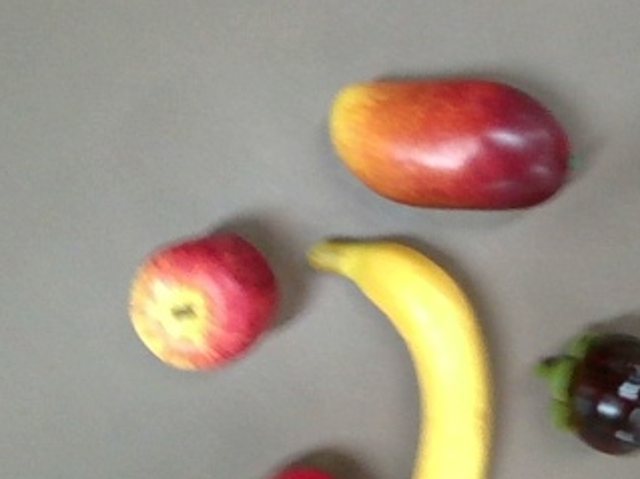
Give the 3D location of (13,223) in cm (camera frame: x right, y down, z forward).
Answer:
(-18.1, -1.0, 49.9)

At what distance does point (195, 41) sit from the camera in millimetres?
447

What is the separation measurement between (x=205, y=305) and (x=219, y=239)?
0.037m

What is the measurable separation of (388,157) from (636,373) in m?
0.160

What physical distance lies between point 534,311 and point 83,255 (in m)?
0.268

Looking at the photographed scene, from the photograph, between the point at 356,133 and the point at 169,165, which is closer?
the point at 356,133

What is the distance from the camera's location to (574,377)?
14.80 inches

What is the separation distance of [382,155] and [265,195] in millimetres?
97

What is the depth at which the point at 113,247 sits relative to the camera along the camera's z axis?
48.3 cm

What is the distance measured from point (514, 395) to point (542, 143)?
152 mm

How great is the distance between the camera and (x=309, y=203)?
0.444 metres

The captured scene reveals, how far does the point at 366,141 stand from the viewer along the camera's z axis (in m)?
0.379

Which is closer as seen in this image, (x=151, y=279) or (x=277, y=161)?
(x=151, y=279)

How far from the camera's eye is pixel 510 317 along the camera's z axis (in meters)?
0.421

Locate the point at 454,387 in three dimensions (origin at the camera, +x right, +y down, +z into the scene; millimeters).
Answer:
(69, 77, 396)

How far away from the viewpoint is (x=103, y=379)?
50.0 centimetres

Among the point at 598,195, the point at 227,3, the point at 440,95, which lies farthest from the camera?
the point at 227,3

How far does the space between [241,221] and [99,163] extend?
91 mm

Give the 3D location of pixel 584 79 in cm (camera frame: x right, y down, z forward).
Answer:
(13.7, -8.4, 38.8)

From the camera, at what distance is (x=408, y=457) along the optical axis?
45.3 centimetres

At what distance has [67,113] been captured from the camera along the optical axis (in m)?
0.477

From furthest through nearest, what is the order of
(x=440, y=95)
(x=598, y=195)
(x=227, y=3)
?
(x=227, y=3) → (x=598, y=195) → (x=440, y=95)

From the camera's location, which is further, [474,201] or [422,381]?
[422,381]
